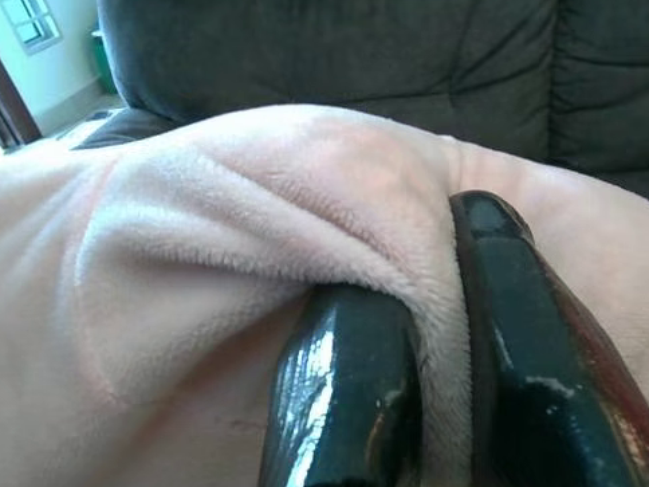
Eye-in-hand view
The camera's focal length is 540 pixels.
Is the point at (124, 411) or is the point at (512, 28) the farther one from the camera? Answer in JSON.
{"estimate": "point at (512, 28)"}
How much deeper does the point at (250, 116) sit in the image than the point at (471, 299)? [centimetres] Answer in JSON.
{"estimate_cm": 2}
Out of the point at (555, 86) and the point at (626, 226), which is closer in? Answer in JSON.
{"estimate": "point at (626, 226)"}
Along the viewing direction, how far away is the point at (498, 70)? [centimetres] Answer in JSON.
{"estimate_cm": 73}
